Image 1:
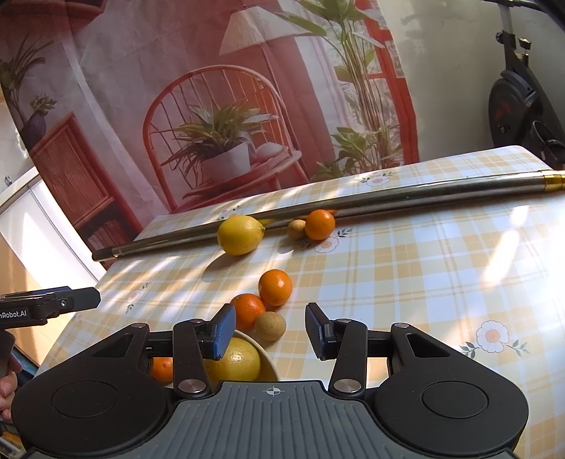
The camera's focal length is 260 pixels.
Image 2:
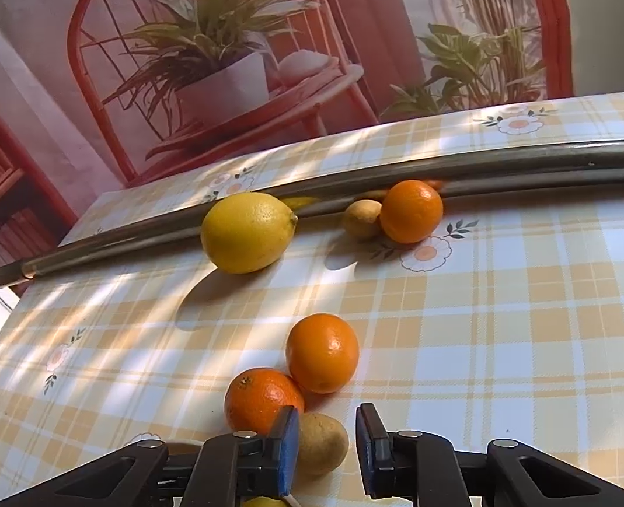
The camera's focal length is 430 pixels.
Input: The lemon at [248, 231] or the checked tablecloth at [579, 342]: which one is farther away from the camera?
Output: the lemon
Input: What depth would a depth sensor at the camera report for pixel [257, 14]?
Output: 57 centimeters
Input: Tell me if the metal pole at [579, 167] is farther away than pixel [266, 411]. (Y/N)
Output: Y
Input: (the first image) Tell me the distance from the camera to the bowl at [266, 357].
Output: 19 centimeters
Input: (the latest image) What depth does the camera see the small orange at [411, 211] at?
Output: 24 centimeters
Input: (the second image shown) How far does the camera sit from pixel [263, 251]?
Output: 27 centimeters
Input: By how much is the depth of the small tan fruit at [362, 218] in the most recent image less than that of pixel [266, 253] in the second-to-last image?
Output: 8 centimeters
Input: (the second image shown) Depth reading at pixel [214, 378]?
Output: 24 centimeters
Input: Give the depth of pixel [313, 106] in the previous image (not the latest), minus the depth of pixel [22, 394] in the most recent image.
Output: 38 centimeters
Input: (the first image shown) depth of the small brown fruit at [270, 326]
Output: 22 centimeters
